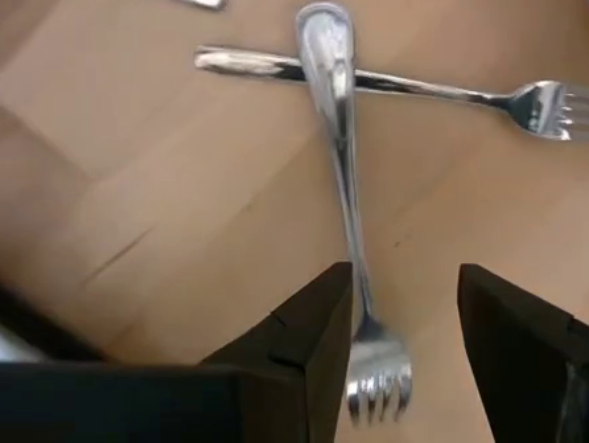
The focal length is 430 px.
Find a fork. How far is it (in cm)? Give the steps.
Location: (381, 364)
Edges: (327, 3), (383, 418)
Apparent size = sqrt((383 - 327)^2 + (418 - 3)^2) = 419 px
True size: about 18.3 cm
Distance from the camera = focal length * true size / apparent size = 430 * 18.3 / 419 = 18.8 cm
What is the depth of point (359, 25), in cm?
15.7
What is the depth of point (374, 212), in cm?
17.8
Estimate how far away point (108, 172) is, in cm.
16.5
